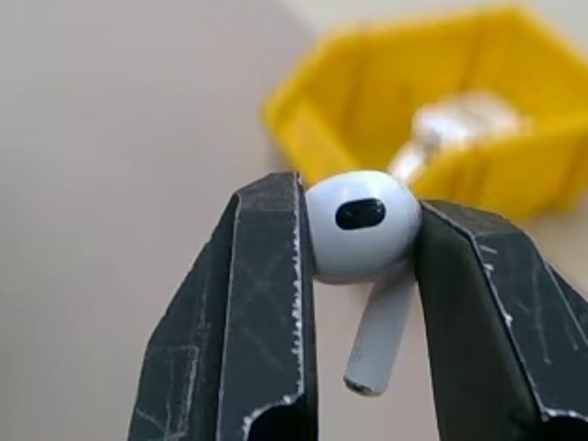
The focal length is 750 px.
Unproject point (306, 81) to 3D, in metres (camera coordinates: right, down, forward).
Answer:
(0.006, -0.072, 0.382)

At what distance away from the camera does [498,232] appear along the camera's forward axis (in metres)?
0.078

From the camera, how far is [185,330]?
0.067 meters

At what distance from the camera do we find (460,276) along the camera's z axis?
0.076 m

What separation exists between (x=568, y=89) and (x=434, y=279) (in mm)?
352

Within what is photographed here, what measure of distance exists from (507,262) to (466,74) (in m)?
0.382

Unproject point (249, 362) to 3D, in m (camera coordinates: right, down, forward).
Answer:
(-0.004, 0.012, 0.062)

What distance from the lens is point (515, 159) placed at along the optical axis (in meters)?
0.337

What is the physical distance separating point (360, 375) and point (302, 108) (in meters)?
0.286

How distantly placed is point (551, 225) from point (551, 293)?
0.338 metres

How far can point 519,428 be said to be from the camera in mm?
61

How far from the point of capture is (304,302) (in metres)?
0.068

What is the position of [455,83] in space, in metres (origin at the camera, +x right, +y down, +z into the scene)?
(0.095, -0.081, 0.435)

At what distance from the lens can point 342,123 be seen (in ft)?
1.339

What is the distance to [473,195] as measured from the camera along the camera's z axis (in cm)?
34.1

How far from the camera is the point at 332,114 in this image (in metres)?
0.400
